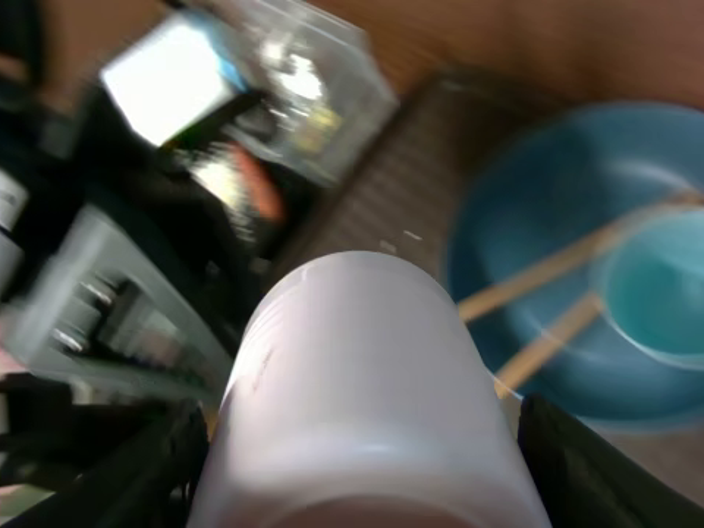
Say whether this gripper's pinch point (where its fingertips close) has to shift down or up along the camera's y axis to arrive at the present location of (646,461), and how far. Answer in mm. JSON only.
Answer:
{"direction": "down", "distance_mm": 85}

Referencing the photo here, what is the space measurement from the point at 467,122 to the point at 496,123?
1.03 inches

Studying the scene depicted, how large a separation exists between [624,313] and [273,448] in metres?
0.242

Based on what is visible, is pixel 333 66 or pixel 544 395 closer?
pixel 544 395

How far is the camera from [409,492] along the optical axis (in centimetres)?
6.8

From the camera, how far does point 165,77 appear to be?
0.149 meters

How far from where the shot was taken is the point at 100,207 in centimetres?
14.5

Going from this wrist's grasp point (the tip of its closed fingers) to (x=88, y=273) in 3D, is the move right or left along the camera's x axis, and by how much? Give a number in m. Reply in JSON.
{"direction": "left", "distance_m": 0.082}

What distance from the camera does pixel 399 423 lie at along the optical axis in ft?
0.235

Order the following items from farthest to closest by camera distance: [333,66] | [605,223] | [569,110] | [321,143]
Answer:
[333,66] → [321,143] → [569,110] → [605,223]

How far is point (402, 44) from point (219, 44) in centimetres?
38.4

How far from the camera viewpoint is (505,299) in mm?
351

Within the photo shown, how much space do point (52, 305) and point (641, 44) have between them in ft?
1.377

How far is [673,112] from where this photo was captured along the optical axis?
0.952 ft

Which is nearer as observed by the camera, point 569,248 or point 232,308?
point 232,308

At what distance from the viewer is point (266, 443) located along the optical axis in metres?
0.072

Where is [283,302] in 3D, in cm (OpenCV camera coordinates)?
(-1.6, 0.9, 10.9)

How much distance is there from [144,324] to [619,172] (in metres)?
0.322

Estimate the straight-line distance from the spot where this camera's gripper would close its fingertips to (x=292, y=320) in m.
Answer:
0.026

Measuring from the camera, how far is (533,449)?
0.086 meters

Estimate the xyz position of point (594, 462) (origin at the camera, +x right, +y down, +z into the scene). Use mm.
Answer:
(35, 29, 69)

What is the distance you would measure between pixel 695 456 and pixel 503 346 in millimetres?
122

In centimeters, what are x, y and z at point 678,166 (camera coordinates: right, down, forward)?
(21.3, -6.4, 30.9)

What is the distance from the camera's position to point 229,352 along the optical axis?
0.519 ft

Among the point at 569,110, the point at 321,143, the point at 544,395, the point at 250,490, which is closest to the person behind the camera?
the point at 250,490

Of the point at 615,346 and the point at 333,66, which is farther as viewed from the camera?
the point at 333,66

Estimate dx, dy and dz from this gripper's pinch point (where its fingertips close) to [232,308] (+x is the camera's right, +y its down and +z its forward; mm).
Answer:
(-47, -17, 95)
